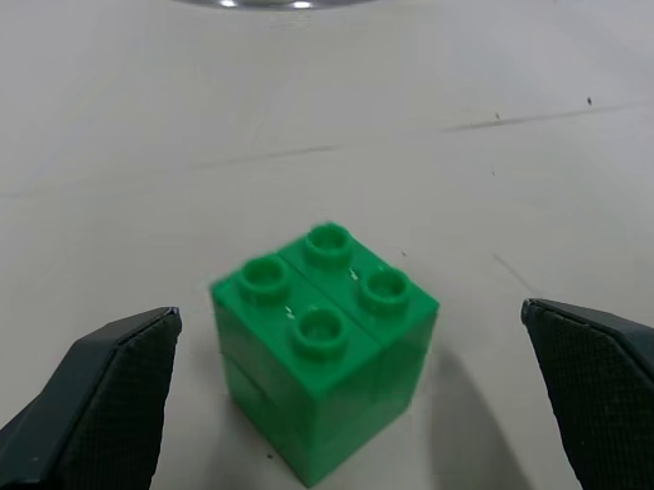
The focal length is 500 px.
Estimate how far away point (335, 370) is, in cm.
8.7
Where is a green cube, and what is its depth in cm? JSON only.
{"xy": [326, 327], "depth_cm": 9.3}
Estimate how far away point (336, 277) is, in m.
0.101
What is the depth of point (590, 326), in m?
0.079
